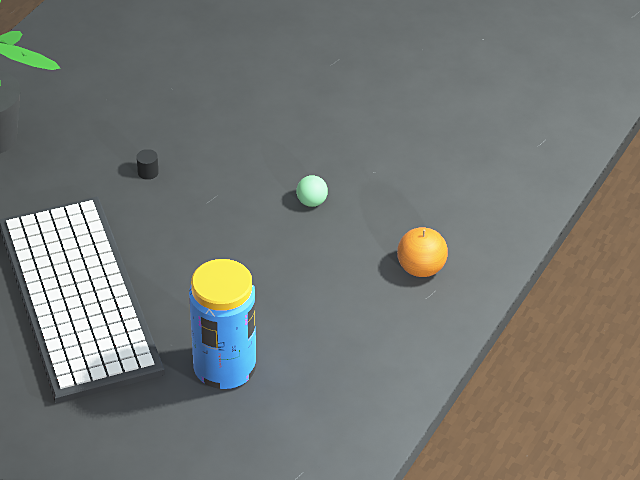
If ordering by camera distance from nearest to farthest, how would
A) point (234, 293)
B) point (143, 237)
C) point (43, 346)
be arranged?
point (234, 293) → point (43, 346) → point (143, 237)

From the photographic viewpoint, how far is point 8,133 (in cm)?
222.2

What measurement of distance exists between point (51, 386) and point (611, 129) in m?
0.84

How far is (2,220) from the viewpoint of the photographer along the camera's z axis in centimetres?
213.8

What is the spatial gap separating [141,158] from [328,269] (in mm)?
293

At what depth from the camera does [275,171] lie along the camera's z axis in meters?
2.23

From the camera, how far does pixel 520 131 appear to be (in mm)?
2287

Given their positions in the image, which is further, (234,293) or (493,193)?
(493,193)

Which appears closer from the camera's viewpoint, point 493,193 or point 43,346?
point 43,346

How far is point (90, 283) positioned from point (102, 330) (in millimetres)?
77

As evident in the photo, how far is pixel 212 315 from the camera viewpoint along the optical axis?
187.7cm

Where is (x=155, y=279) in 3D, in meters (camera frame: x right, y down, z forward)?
(-0.201, 0.048, 2.092)

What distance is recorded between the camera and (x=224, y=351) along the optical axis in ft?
6.30

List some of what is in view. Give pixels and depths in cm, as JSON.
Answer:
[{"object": "ball", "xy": [312, 191], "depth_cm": 215.4}, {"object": "jar", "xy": [223, 323], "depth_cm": 188.5}]

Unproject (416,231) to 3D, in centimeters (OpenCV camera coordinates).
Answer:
(11.7, -1.0, 207.9)

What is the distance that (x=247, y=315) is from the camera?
1.90 meters

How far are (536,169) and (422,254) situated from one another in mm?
262

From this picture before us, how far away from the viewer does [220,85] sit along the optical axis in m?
2.34
